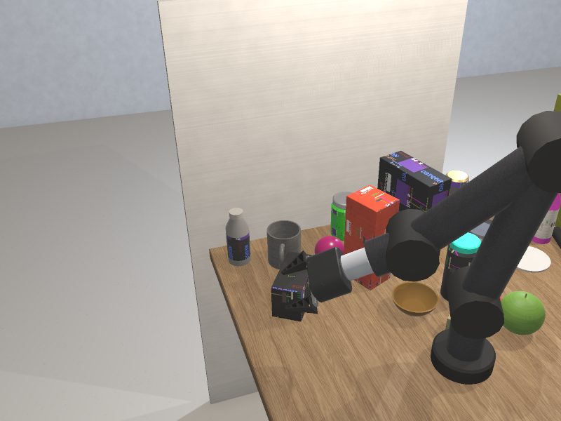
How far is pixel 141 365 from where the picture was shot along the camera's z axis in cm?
223.9

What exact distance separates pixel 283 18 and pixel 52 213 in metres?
2.234

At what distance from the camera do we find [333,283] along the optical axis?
0.937 meters

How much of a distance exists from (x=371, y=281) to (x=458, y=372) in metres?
0.274

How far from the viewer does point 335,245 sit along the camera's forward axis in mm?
1233

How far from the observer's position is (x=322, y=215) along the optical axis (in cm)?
178.9

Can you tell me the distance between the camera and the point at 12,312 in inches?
98.86

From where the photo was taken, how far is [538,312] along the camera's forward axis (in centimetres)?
103.9

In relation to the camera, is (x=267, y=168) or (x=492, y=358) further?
(x=267, y=168)

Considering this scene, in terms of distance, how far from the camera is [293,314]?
1117 millimetres

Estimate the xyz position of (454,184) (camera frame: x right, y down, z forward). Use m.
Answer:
(0.400, -0.061, 1.317)

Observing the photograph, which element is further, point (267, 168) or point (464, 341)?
point (267, 168)

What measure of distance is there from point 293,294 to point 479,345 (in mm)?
342

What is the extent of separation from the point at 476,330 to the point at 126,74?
3.786 metres

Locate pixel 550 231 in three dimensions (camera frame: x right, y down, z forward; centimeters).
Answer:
(61.7, 4.7, 130.5)

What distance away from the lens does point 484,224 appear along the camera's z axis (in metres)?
1.333

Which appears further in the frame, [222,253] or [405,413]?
[222,253]

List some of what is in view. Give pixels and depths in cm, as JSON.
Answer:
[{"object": "box", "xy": [289, 290], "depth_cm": 108.8}, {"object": "bowl", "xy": [414, 298], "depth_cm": 116.6}]
